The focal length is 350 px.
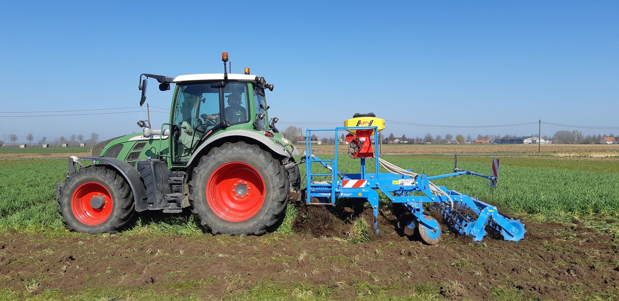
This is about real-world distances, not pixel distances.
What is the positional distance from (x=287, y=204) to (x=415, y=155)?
124 ft

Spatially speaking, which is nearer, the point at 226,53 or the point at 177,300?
the point at 177,300

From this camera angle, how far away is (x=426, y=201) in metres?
4.79

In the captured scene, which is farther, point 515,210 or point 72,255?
point 515,210

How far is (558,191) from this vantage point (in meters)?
8.20

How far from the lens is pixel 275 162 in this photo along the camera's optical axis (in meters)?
4.79

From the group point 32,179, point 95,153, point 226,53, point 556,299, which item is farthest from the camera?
point 32,179

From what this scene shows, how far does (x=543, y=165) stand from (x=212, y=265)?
2459 centimetres

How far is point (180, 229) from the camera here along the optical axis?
538cm

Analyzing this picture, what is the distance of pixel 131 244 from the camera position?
15.6ft

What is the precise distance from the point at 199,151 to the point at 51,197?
6.10m

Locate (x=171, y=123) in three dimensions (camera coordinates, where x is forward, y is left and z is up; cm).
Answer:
(534, 212, 41)

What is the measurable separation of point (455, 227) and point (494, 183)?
862 millimetres

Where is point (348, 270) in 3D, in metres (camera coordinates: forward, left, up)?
(3.75, -0.42, -1.29)

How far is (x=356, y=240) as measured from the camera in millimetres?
4840

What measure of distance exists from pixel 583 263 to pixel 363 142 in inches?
116

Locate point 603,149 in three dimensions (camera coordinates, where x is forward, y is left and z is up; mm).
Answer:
(51688, -43646, 89)

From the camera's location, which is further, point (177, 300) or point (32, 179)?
point (32, 179)

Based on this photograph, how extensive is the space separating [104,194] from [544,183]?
11.4m

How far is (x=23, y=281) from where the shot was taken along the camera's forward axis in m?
3.51

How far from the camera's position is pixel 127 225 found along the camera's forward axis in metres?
5.55

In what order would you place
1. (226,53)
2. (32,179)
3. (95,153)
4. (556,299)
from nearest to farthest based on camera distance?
(556,299) < (226,53) < (95,153) < (32,179)

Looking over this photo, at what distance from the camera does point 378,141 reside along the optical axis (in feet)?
16.1
